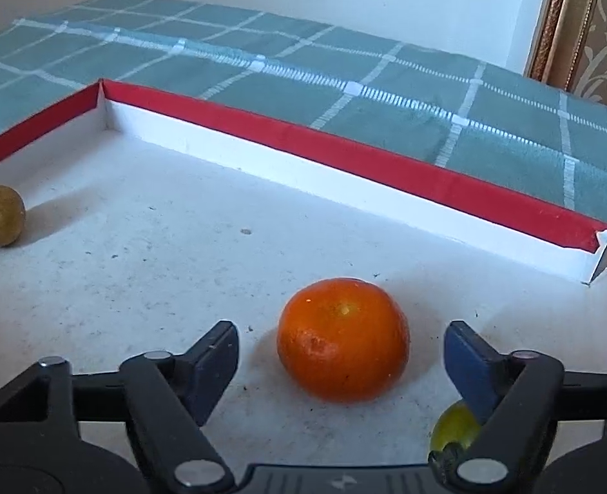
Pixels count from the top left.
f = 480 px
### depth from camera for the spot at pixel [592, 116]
0.407 m

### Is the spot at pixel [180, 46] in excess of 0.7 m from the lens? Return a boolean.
false

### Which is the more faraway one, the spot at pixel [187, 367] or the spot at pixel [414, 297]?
the spot at pixel [414, 297]

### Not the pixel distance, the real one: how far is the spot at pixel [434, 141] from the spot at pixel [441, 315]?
0.167 m

